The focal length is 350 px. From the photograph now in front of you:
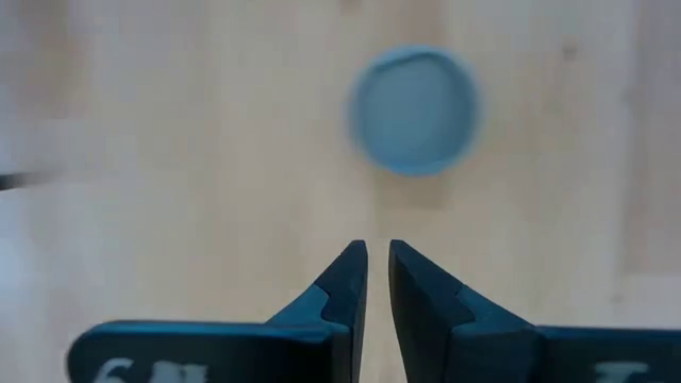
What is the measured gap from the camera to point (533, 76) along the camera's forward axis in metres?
0.18

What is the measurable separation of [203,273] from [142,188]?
73 millimetres

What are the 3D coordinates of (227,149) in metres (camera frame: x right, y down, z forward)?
(-0.075, -0.029, 0.222)

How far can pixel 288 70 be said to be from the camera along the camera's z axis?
206 mm

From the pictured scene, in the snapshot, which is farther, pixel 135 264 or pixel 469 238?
pixel 135 264

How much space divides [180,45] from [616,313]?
1.021 feet

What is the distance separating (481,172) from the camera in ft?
0.65

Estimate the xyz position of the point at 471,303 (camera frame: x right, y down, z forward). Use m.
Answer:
(0.024, 0.021, 0.065)

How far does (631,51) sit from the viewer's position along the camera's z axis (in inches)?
6.93

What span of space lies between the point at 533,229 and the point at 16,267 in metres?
0.38

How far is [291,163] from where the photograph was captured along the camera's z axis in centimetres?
21.7

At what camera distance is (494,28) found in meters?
0.18

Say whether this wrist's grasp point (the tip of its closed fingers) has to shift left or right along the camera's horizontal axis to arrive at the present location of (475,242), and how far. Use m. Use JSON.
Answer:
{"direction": "right", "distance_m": 0.069}

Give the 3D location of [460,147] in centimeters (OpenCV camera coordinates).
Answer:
(6.7, -2.7, 19.7)

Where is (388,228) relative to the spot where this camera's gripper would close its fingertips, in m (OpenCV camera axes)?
(0.018, 0.001, 0.105)

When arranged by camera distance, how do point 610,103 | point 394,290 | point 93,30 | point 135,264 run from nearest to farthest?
point 394,290, point 610,103, point 93,30, point 135,264

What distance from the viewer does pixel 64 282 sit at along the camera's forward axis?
0.867 feet

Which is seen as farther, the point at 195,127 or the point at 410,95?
the point at 195,127

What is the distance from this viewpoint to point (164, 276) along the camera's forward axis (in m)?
0.25

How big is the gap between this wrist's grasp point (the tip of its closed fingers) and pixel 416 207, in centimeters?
10.6

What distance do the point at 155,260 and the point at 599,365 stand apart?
0.878 feet

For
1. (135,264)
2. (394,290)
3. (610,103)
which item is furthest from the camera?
(135,264)

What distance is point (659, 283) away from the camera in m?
0.20

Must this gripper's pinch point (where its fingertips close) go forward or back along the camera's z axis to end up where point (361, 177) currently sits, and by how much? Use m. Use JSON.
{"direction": "forward", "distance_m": 0.101}

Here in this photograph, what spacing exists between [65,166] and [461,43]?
0.908 feet

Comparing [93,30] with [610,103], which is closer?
[610,103]

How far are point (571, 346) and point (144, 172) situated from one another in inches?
10.15
